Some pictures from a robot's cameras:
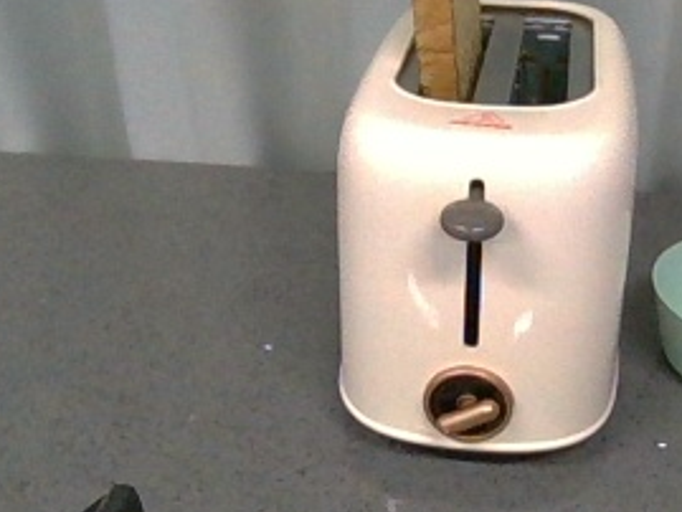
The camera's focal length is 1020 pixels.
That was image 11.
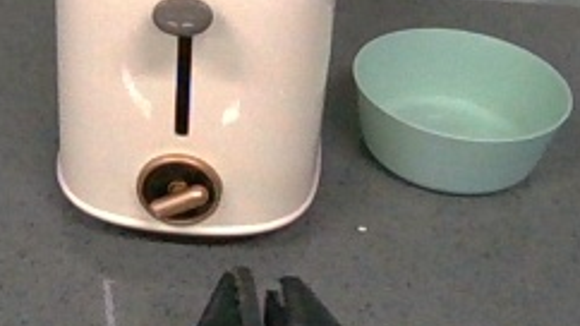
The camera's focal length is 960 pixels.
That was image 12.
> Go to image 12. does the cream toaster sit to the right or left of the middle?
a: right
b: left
b: left
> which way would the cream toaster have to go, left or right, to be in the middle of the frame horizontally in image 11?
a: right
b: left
b: left
